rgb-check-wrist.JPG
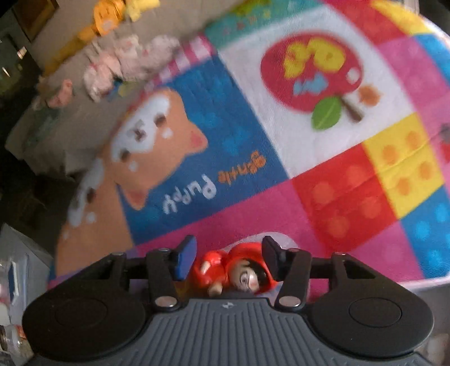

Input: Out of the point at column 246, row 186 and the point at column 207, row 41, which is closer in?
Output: the point at column 246, row 186
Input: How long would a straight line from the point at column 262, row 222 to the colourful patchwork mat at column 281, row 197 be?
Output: approx. 32 millimeters
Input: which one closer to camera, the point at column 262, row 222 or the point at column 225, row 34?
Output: the point at column 262, row 222
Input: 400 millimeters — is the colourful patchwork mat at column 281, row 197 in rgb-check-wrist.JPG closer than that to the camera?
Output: yep
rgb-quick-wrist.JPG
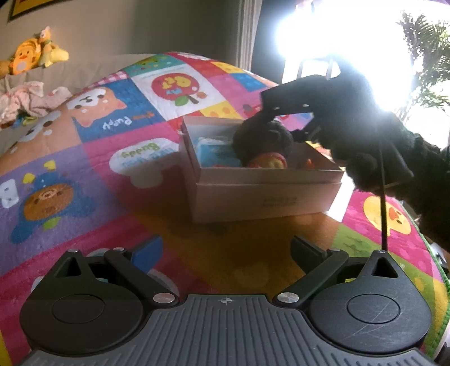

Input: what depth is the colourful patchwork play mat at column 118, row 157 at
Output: approx. 320 millimeters
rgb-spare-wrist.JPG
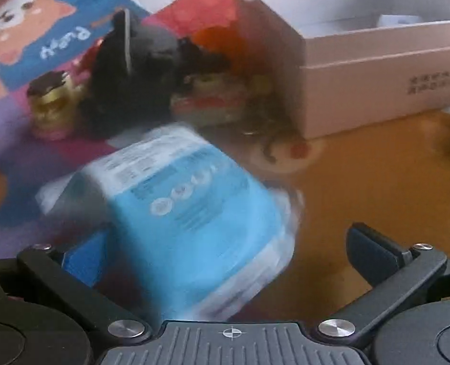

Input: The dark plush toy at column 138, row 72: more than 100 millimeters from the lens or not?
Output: yep
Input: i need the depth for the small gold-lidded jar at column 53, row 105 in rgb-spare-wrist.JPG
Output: approx. 255 millimeters
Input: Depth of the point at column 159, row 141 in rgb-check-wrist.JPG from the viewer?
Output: approx. 241 millimeters
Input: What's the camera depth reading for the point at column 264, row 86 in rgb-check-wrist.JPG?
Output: approx. 224 millimeters
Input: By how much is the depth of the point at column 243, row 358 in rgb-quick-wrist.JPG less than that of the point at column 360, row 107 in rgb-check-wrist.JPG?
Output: 153 millimeters
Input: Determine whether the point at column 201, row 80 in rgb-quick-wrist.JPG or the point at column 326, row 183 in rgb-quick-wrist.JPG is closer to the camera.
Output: the point at column 326, row 183 in rgb-quick-wrist.JPG
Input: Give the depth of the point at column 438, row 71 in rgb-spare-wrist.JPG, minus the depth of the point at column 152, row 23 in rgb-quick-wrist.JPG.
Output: -809 millimeters
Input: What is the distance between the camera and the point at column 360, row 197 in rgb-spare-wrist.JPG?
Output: approx. 183 millimeters
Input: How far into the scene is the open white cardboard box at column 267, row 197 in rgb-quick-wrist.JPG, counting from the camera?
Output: approx. 230 millimeters
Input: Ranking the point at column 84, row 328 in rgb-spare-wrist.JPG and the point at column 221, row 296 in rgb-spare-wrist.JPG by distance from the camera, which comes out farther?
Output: the point at column 221, row 296 in rgb-spare-wrist.JPG
